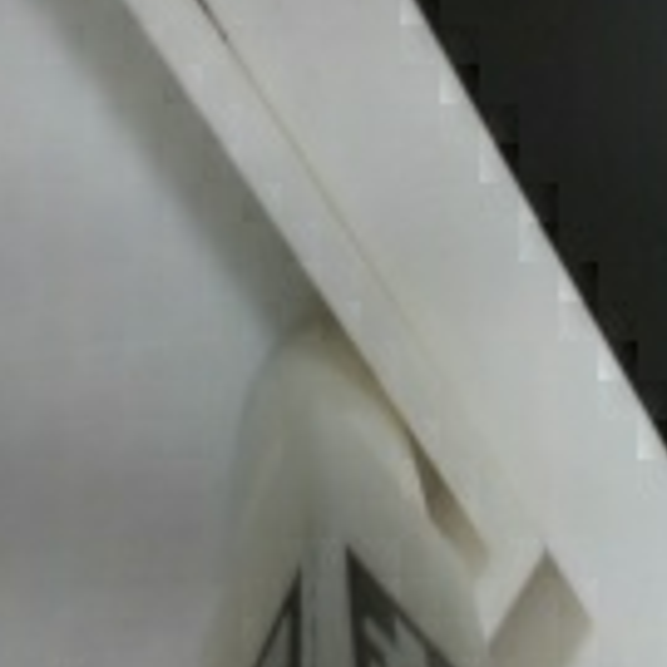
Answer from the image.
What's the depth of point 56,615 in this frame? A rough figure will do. 15 centimeters
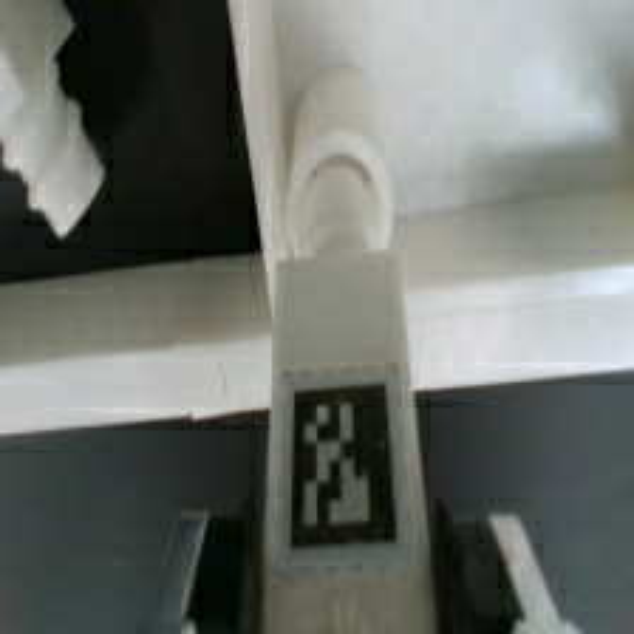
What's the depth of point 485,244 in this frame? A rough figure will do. 16 centimeters
